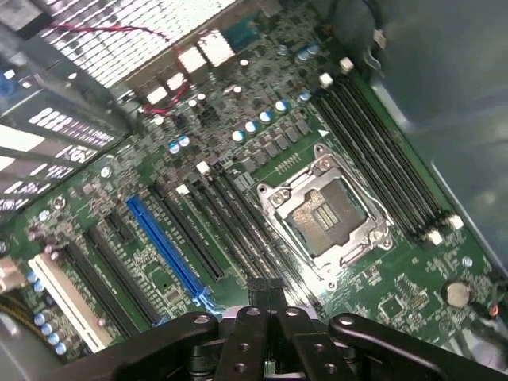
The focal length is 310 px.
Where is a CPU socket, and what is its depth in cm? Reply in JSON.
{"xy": [325, 214], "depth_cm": 25.0}
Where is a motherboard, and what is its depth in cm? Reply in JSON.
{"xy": [279, 172], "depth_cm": 25.1}
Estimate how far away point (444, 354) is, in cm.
8.2
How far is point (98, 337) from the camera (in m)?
0.23
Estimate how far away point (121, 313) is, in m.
0.24
